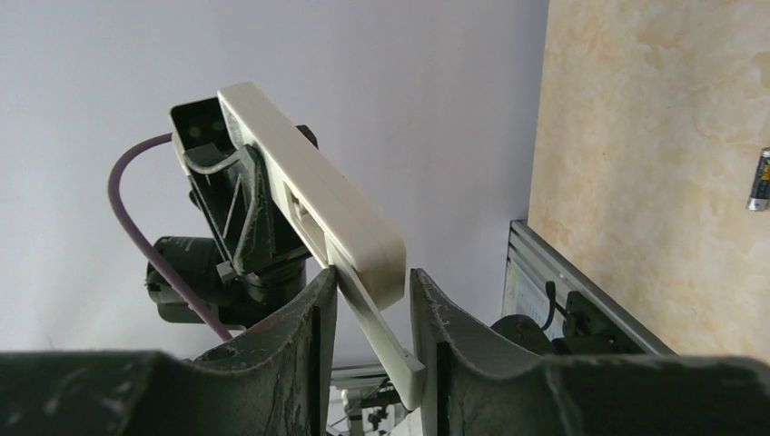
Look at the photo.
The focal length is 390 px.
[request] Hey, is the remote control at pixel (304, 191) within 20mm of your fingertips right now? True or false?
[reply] false
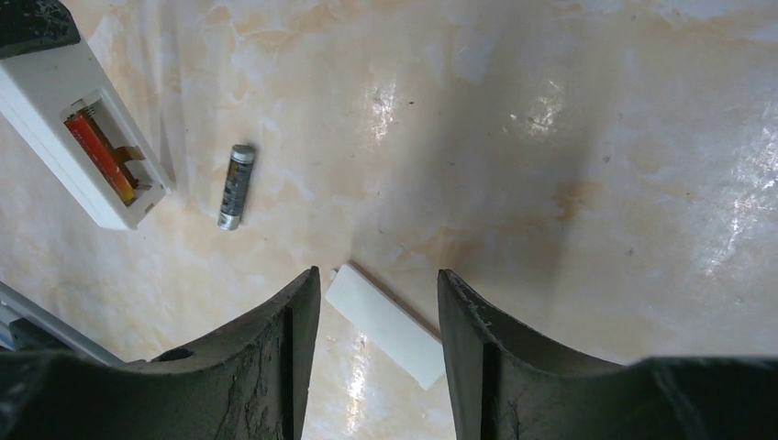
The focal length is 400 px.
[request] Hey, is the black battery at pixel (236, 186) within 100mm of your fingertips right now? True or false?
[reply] true
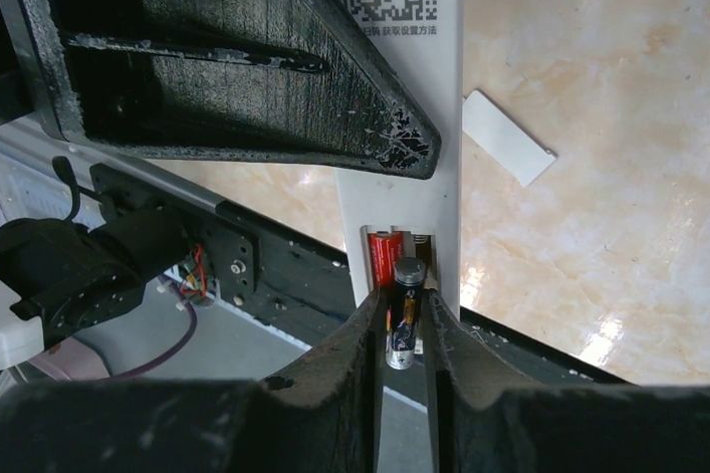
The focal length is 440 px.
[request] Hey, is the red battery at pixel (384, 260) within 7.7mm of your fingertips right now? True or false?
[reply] false
